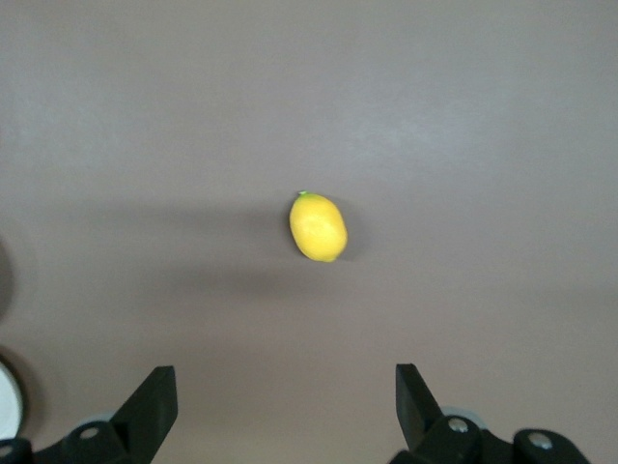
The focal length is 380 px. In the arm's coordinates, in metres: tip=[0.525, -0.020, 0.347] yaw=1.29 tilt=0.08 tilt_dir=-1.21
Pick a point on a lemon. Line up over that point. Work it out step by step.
Lemon: pixel (316, 221)
Where the gripper would land: (315, 246)
Error right in the picture ~ 0.001 m
Error up in the picture ~ 0.028 m
Picture right, in the arm's axes = (cos(yaw), sin(yaw)) = (cos(1.29), sin(1.29)) = (0.277, 0.961)
Picture up, in the arm's axes = (-sin(yaw), cos(yaw)) = (-0.961, 0.277)
Move = error right * picture right + error up * picture up = 0.001 * (0.277, 0.961) + 0.028 * (-0.961, 0.277) = (-0.027, 0.009) m
Goal = tip + move = (0.525, -0.020) + (-0.027, 0.009) = (0.498, -0.011) m
Length of the move = sqrt((-0.027)**2 + 0.009**2) = 0.028 m
Lined up already (within 0.02 m)? 0.028 >= 0.02, so no
